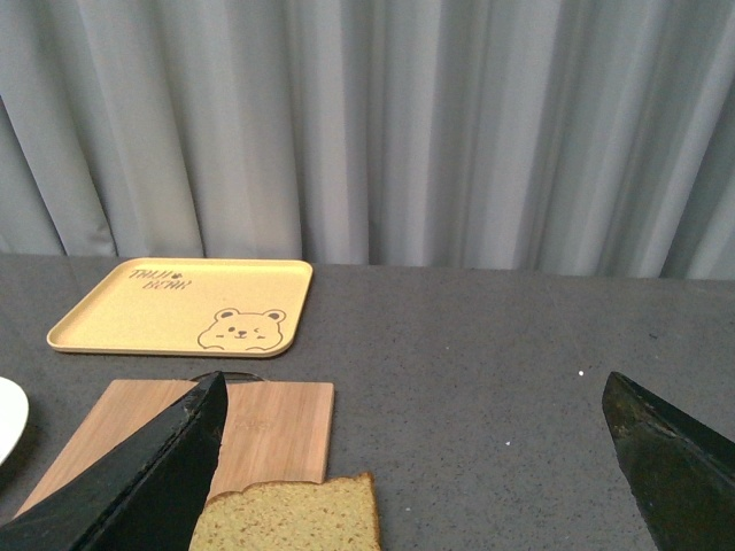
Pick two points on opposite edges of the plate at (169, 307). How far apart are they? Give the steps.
Real span ≈ 31.0 cm
Edges: (76, 305), (301, 309)
Span in the image = √((301 - 76)² + (309 - 305)²) = 225 px
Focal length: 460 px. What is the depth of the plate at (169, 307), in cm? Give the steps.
Distance = focal length × real span / span in the image = 460 × 31.0 / 225 = 63.4 cm
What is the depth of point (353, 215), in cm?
69.9
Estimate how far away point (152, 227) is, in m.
0.70
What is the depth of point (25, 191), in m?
0.70
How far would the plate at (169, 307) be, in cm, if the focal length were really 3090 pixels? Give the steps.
Distance = focal length × real span / span in the image = 3090 × 31.0 / 225 = 425.7 cm
